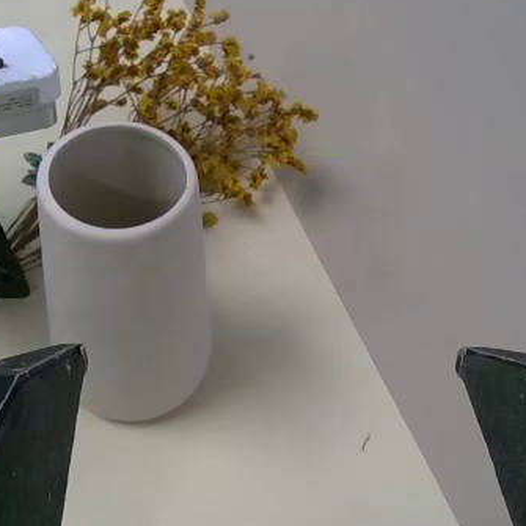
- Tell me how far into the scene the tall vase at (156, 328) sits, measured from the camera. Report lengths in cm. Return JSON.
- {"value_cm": 26.0}
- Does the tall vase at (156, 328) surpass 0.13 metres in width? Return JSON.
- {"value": false}
